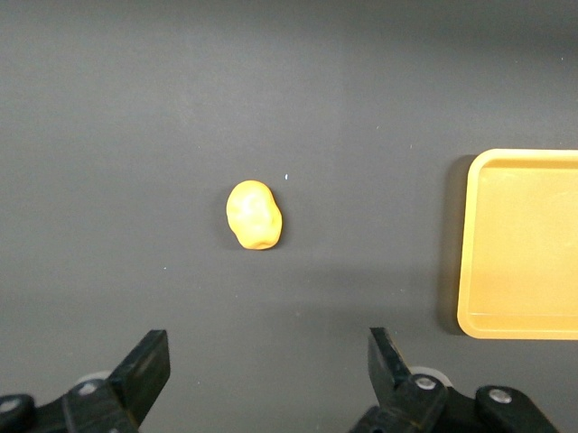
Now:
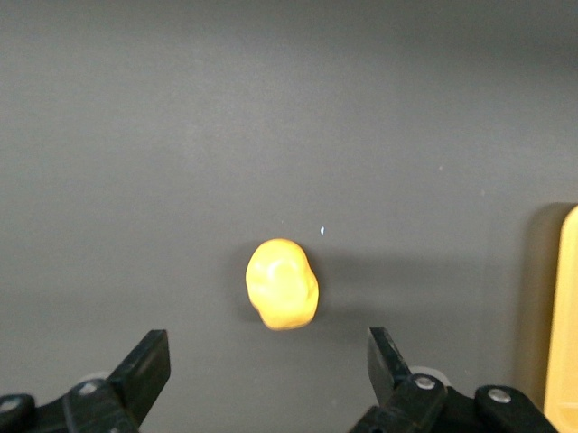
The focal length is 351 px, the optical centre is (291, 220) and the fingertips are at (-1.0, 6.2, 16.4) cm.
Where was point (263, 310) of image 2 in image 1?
[239, 234]
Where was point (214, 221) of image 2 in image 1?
[202, 170]
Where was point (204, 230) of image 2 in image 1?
[194, 177]
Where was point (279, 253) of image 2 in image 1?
[251, 190]
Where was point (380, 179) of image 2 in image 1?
[331, 136]
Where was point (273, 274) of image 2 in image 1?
[245, 205]
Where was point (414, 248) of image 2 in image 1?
[357, 190]
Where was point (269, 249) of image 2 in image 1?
[243, 187]
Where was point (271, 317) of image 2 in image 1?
[245, 239]
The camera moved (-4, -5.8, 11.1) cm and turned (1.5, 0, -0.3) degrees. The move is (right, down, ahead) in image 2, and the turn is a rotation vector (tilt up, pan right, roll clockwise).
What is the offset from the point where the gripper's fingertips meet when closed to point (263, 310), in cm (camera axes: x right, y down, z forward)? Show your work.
Match in image 1: (239, 234)
Lens distortion: small
Corrected for the turn = (239, 234) rotated by (-1.5, 0, 0.3) degrees = (239, 243)
Parallax in y = 243 − 310 = -67 px
Pixels from centre = 243 − 220 = 23 px
Depth = (focal length × move down − pixels from centre × move ahead) ÷ parallax = (351 × (-5.8) − 23 × 11.1) ÷ (-67) = (-2035.8 − 255.3) ÷ (-67) = -2291.1 ÷ (-67) = 34.2 cm
Right of the camera = (x − centre x) × depth ÷ focal length = (263 − 291) × 34.2 ÷ 351 = -2.7 cm
Down from the camera = (y − centre y) × depth ÷ focal length = (310 − 220) × 34.2 ÷ 351 = 8.8 cm
Offset = (right, down, depth) − fingertips = (-2.7, 8.8, 34.2) − (-1.0, 6.2, 16.4) = (-1.7, 2.6, 17.8) cm
If I closed now, would that point be between the fingertips? no
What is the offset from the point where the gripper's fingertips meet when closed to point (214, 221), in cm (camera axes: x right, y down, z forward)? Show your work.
Match in image 1: (202, 170)
Lens distortion: small
Corrected for the turn = (202, 170) rotated by (-1.5, 0, 0.3) degrees = (203, 179)
Parallax in y = 179 − 221 = -42 px
Pixels from centre = 179 − 220 = -41 px
Depth = (focal length × move down − pixels from centre × move ahead) ÷ parallax = (351 × (-5.8) − (-41) × 11.1) ÷ (-42) = (-2035.8 − (-455.1)) ÷ (-42) = -1580.7 ÷ (-42) = 37.6 cm
Right of the camera = (x − centre x) × depth ÷ focal length = (214 − 291) × 37.6 ÷ 351 = -8.2 cm
Down from the camera = (y − centre y) × depth ÷ focal length = (221 − 220) × 37.6 ÷ 351 = 0.1 cm
Offset = (right, down, depth) − fingertips = (-8.2, 0.1, 37.6) − (-1.0, 6.2, 16.4) = (-7.2, -6.1, 21.2) cm
If I closed now, would that point be between the fingertips? no
